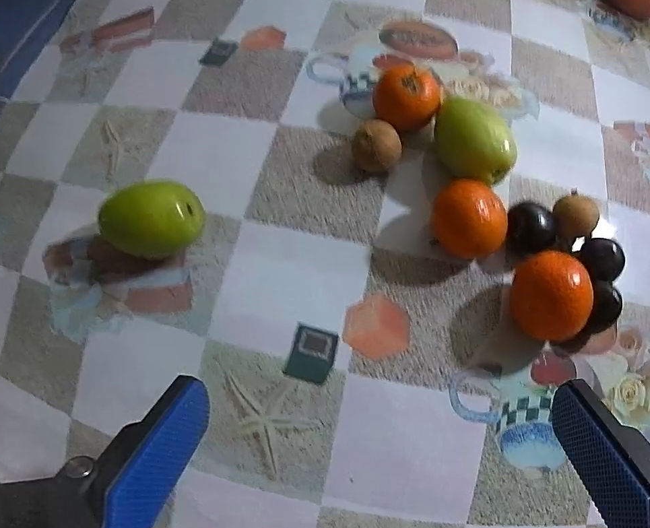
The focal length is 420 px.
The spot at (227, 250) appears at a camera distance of 20.4 cm.
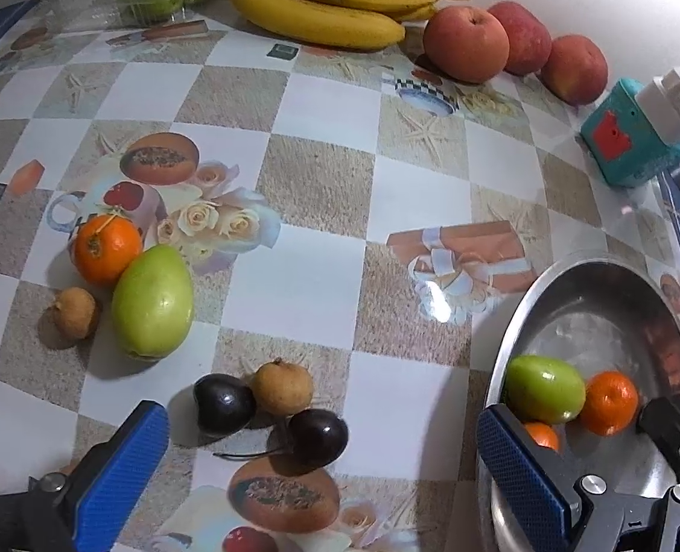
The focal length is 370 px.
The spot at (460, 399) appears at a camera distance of 18.5 cm.
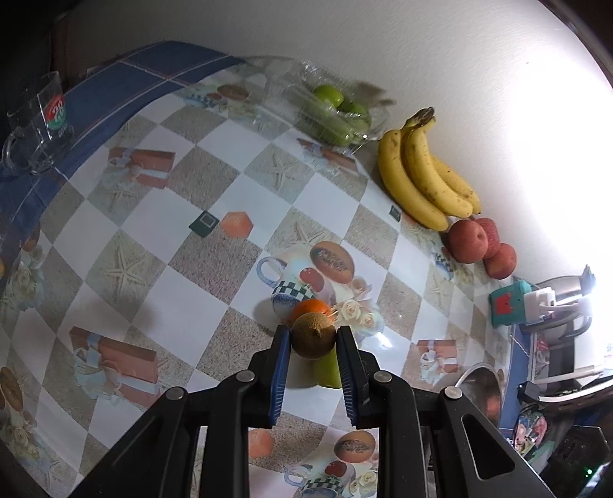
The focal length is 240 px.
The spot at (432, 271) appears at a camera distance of 31.0 cm.
